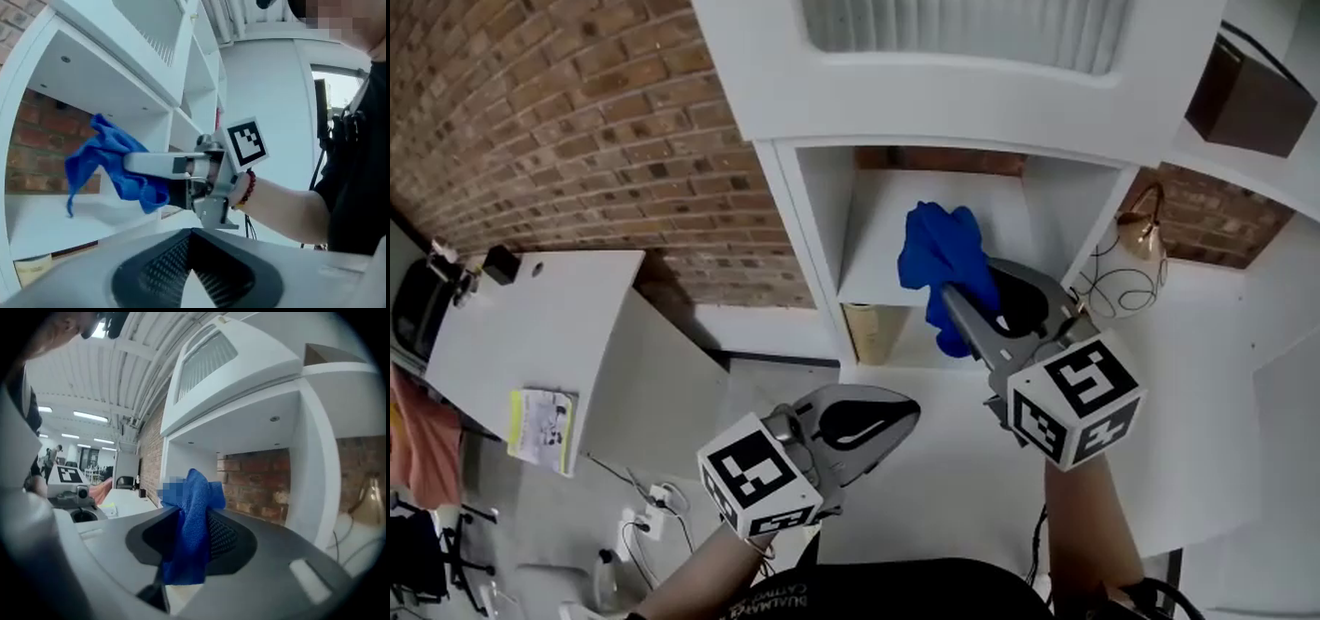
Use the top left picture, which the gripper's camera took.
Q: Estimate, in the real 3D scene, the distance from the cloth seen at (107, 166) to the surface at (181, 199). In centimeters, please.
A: 10.9 cm
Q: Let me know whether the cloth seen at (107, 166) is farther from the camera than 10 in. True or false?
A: false
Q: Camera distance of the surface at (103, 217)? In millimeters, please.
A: 211 mm
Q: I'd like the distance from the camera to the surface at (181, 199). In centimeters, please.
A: 19.5 cm
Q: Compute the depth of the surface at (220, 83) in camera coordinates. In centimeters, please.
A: 107.5 cm
